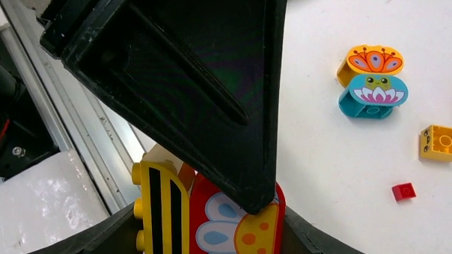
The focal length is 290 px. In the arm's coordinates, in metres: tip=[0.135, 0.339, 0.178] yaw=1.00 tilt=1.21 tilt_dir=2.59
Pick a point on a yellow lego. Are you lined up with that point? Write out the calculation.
Yellow lego: at (435, 138)
Where the gripper would land if it went straight down: (208, 208)
Gap right in the image ≈ 0.231 m
Gap up in the image ≈ 0.107 m
Image right, in the arm's axes = (cos(yaw), sin(yaw)) = (cos(1.00), sin(1.00)) = (0.540, 0.841)
Image up, in the arm's axes = (-sin(yaw), cos(yaw)) = (-0.841, 0.540)
Move = gap right × image right + gap up × image up = 0.231 × (0.540, 0.841) + 0.107 × (-0.841, 0.540) = (0.035, 0.252) m
Target = tip + move = (0.135, 0.339) + (0.035, 0.252) = (0.170, 0.591) m
Length of the move = √(0.035² + 0.252²) = 0.254 m
Lined up (within 0.02 m)? 0.254 ≥ 0.02, so no
